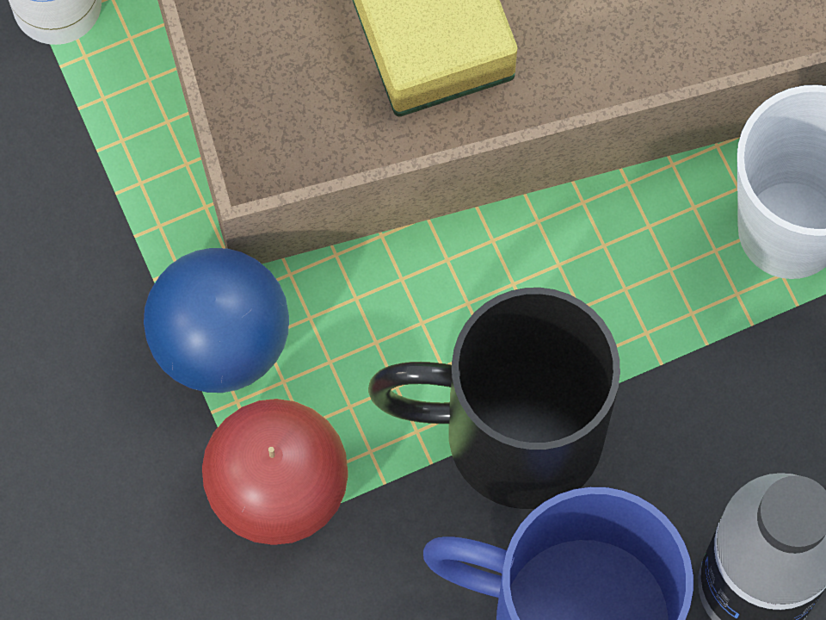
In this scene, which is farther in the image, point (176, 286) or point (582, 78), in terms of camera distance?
point (582, 78)

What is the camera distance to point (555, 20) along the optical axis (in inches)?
56.24

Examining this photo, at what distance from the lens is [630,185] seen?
140.7 cm

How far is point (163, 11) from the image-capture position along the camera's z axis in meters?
1.369

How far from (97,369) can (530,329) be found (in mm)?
209

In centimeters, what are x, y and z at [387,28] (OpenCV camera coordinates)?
(-1.2, -13.2, 138.6)

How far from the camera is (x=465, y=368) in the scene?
132.1cm

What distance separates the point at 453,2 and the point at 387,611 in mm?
288

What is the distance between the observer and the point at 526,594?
134.5cm

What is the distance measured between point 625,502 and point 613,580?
8.7 centimetres

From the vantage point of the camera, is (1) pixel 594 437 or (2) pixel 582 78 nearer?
(1) pixel 594 437

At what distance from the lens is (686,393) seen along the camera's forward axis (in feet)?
4.518

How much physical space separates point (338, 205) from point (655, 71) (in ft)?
0.596

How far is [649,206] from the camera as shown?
4.605 ft

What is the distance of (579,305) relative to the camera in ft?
4.175

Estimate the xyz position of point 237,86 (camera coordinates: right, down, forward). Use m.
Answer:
(-0.085, -0.108, 1.418)

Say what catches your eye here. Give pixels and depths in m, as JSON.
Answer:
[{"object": "mug", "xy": [520, 393], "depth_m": 1.373}, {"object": "bottle", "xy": [767, 552], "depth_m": 1.227}]
